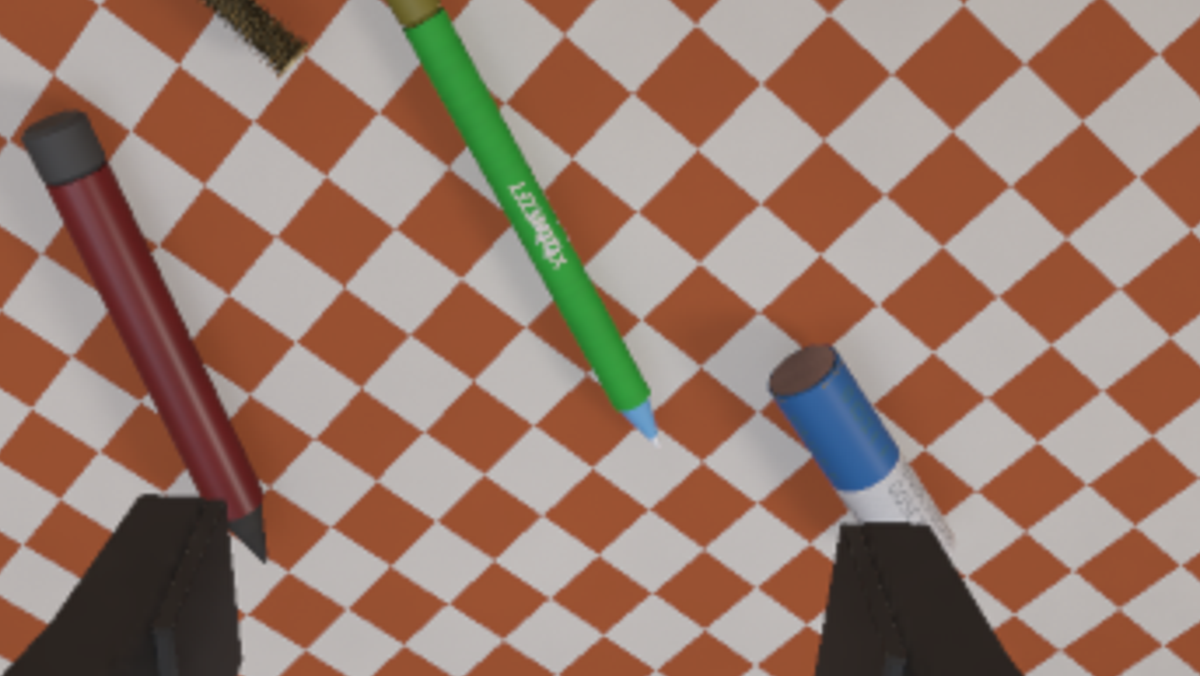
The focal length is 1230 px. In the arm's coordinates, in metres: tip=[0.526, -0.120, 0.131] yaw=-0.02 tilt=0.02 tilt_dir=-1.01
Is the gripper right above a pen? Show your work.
Pen: pixel (516, 183)
Spot straight below the gripper: (534, 246)
Error right in the image ≈ -0.003 m
Error up in the image ≈ 0.011 m
Image right, in the arm's axes = (cos(yaw), sin(yaw)) = (cos(-0.02), sin(-0.02)) = (1.000, -0.020)
Image up, in the arm's axes = (-sin(yaw), cos(yaw)) = (0.020, 1.000)
Move = error right × image right + error up × image up = -0.003 × (1.000, -0.020) + 0.011 × (0.020, 1.000) = (-0.003, 0.011) m
New position = tip + move = (0.526, -0.120) + (-0.003, 0.011) = (0.523, -0.109) m
Length of the move = √((-0.003)² + 0.011²) = 0.011 m
Lined up (within 0.02 m)? 0.011 < 0.02, so yes
